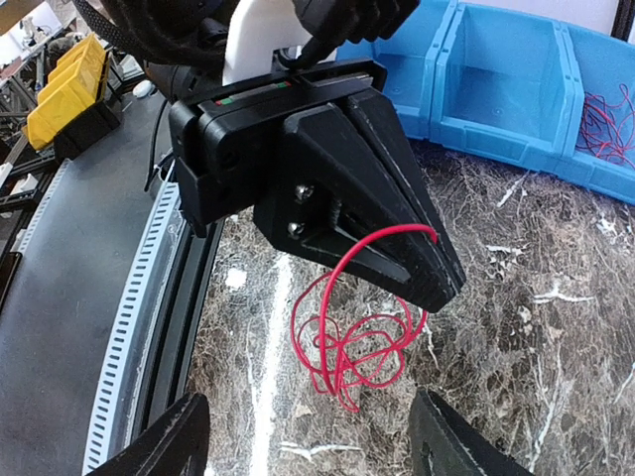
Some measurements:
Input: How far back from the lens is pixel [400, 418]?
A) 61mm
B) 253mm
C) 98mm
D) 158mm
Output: B
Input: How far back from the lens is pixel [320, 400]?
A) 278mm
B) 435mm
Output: A
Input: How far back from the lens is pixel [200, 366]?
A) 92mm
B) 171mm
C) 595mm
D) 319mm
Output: D
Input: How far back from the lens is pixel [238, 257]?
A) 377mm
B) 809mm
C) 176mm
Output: A
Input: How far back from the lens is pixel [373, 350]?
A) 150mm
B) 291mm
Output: B
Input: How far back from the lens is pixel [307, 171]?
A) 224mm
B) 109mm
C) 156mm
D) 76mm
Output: B
